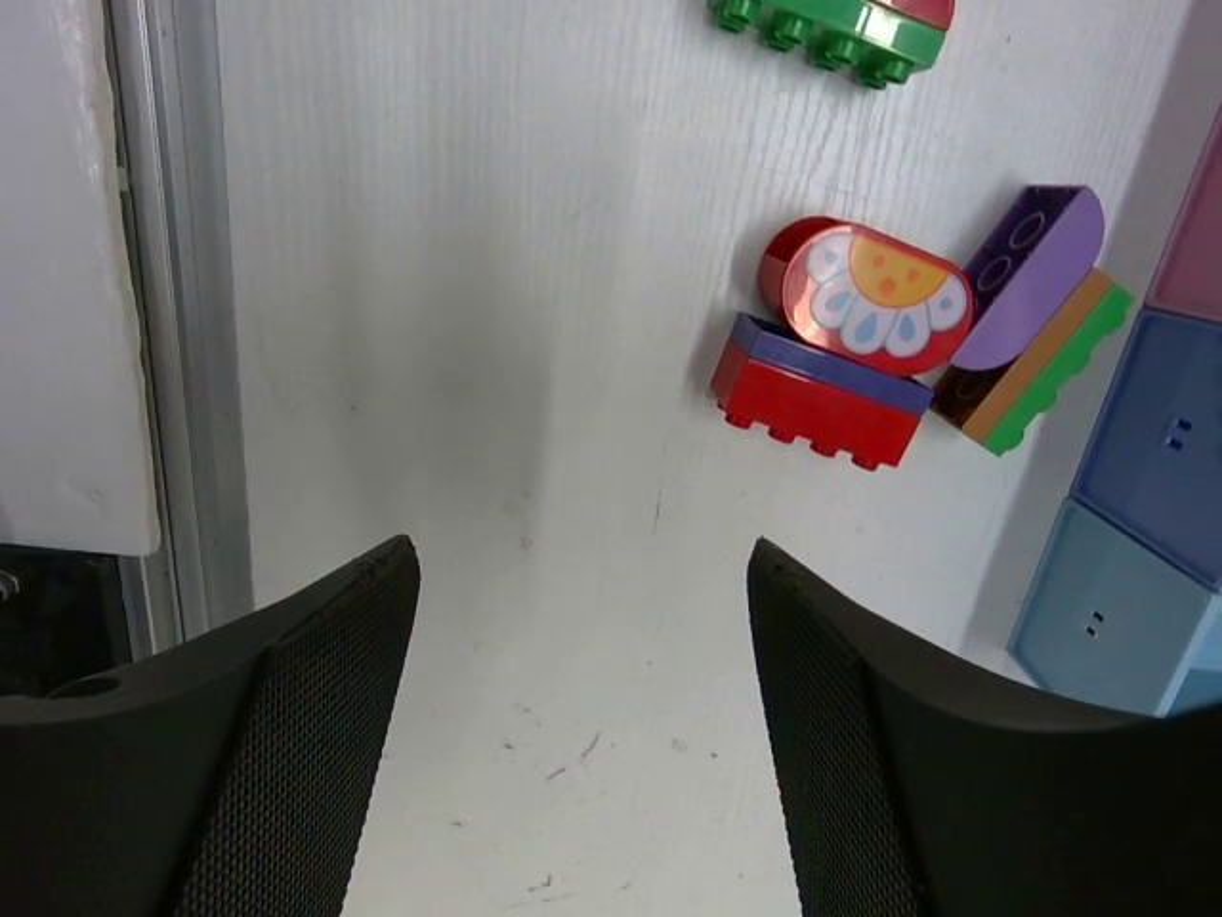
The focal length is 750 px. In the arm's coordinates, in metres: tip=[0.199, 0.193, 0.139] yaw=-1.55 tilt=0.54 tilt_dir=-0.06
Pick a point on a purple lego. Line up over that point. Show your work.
Purple lego: pixel (1032, 255)
Where the gripper would land: (577, 392)
Gap right in the picture ≈ 0.140 m
Gap up in the picture ≈ 0.052 m
Picture right, in the arm's axes = (cos(yaw), sin(yaw)) = (cos(-1.55), sin(-1.55)) = (0.021, -1.000)
Picture up, in the arm's axes = (-sin(yaw), cos(yaw)) = (1.000, 0.021)
Move = gap right × picture right + gap up × picture up = 0.140 × (0.021, -1.000) + 0.052 × (1.000, 0.021) = (0.055, -0.139) m
Target = tip + move = (0.199, 0.193) + (0.055, -0.139) = (0.254, 0.054) m
Length of the move = √(0.055² + (-0.139)²) = 0.149 m
Lined up before moving (within 0.02 m)? 0.149 ≥ 0.02, so no
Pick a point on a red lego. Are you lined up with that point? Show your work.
Red lego: pixel (820, 400)
Where the gripper would land: (577, 392)
Gap right in the picture ≈ 0.079 m
Gap up in the picture ≈ 0.005 m
Picture right, in the arm's axes = (cos(yaw), sin(yaw)) = (cos(-1.55), sin(-1.55)) = (0.021, -1.000)
Picture up, in the arm's axes = (-sin(yaw), cos(yaw)) = (1.000, 0.021)
Move = gap right × picture right + gap up × picture up = 0.079 × (0.021, -1.000) + 0.005 × (1.000, 0.021) = (0.007, -0.079) m
Target = tip + move = (0.199, 0.193) + (0.007, -0.079) = (0.206, 0.114) m
Length of the move = √(0.007² + (-0.079)²) = 0.079 m
Lined up (within 0.02 m)? 0.079 ≥ 0.02, so no
